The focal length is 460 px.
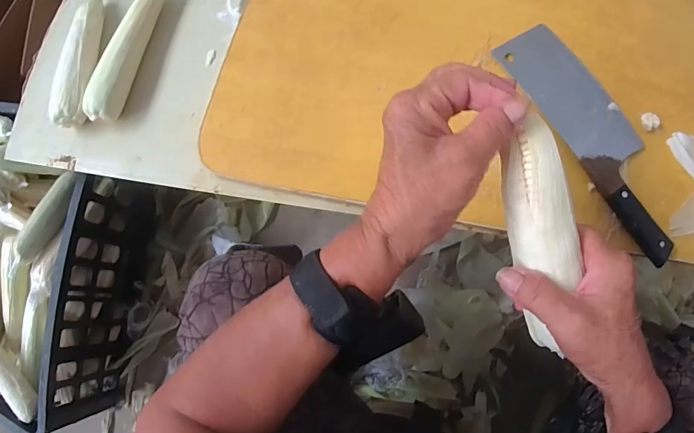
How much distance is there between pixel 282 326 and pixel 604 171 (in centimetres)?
34.4

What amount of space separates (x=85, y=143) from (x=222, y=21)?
0.21 m

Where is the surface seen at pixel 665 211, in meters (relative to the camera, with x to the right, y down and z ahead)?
(0.341, -0.004, 0.410)

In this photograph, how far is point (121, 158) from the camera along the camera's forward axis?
0.46 m

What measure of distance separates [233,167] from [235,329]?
0.665 ft

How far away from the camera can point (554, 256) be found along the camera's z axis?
0.27 meters

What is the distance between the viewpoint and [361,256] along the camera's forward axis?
0.25 meters

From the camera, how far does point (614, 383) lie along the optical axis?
0.803ft

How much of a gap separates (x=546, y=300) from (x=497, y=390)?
1.625 ft

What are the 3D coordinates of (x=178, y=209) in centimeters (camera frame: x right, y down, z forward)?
(-29.3, -1.1, 76.0)

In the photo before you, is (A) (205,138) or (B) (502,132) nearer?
(B) (502,132)

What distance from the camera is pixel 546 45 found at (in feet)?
1.46

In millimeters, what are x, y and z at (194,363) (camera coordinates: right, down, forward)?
(-96, 89, 263)

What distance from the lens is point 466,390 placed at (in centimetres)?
66.7

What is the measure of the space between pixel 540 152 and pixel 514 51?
23.8 cm

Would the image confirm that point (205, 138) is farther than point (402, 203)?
Yes

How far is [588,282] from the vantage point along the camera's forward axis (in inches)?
10.29

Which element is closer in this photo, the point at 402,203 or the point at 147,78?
the point at 402,203

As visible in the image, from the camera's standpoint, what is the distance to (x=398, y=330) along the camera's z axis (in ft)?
1.01

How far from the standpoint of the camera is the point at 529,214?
26.7cm

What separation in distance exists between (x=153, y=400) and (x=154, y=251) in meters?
0.49
